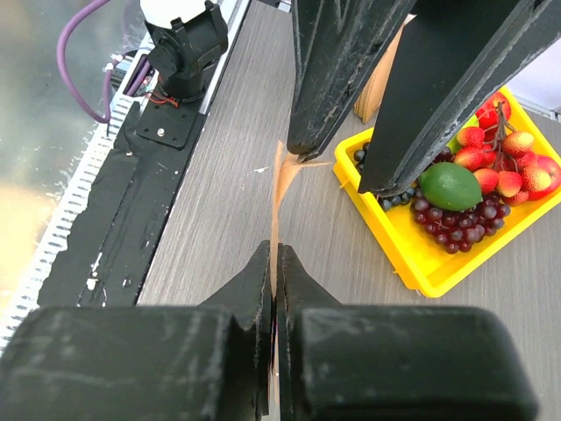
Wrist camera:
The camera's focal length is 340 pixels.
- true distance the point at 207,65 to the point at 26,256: 31.4 centimetres
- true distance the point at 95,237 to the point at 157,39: 24.9 centimetres
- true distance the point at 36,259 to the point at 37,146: 14.9 centimetres
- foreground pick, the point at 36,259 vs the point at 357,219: the point at 36,259
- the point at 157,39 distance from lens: 39.1 centimetres
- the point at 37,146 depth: 44.1 centimetres
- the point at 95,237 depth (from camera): 42.4 centimetres
